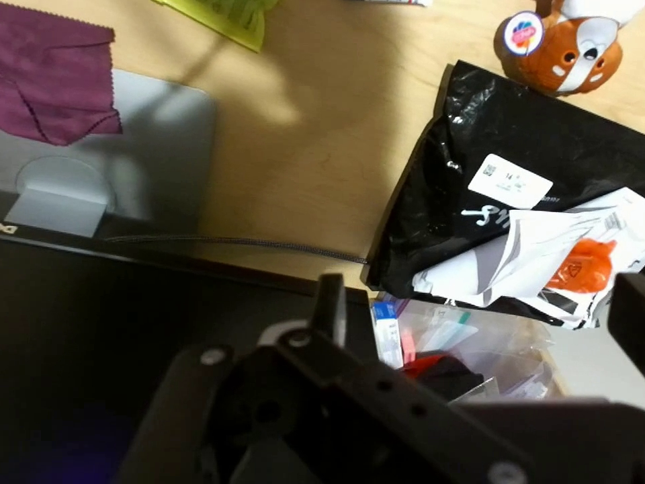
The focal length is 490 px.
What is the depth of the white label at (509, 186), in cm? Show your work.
Real span ~ 4.3 cm
Edges: (502, 202), (519, 166)
Span in the image = sqrt((519 - 502)**2 + (202 - 166)**2) = 40 px
Depth = focal length * real span / span in the image = 490 * 4.3 / 40 = 52.7 cm
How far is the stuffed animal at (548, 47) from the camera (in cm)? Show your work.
Real span ~ 10.8 cm
Edges: (504, 47), (621, 47)
Span in the image = 621 - 504 = 117 px
Depth = focal length * real span / span in the image = 490 * 10.8 / 117 = 45.2 cm
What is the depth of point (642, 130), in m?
0.57
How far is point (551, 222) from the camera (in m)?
0.57
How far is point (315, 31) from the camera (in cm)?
44.4
